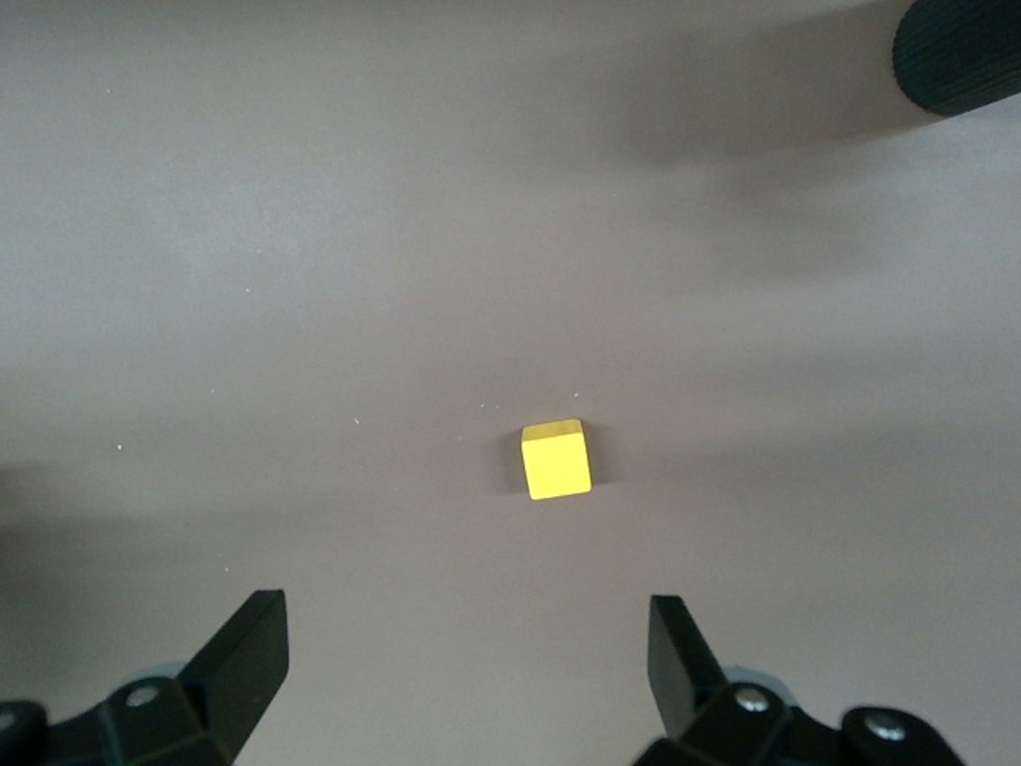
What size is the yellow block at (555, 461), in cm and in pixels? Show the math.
True span: about 6.2 cm
Edge pixels: (549, 422), (561, 497)
Apparent span = sqrt((561 - 549)^2 + (497 - 422)^2) = 76 px
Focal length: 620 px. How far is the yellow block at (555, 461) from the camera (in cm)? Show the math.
Distance = focal length * true span / apparent span = 620 * 6.2 / 76 = 50.6 cm
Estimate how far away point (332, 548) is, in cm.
56.0
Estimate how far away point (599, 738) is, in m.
0.58
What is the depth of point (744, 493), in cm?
53.1
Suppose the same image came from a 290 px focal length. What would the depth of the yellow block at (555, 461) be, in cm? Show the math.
Distance = focal length * true span / apparent span = 290 * 6.2 / 76 = 23.7 cm
